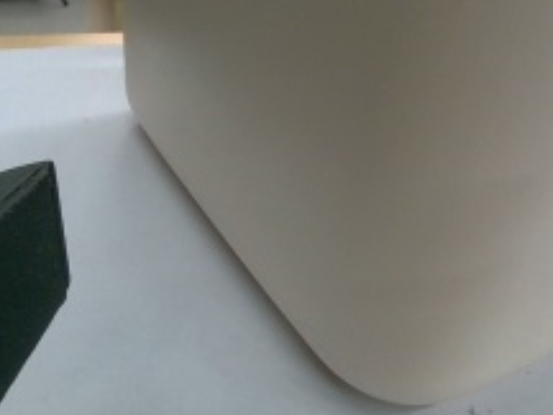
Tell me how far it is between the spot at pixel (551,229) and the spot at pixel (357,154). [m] 0.061
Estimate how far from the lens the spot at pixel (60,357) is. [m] 0.192
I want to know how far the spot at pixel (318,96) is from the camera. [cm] 14.6
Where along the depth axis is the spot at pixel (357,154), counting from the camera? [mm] 138
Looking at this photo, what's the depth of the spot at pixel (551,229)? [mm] 153
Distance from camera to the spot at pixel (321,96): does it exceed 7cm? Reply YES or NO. YES.
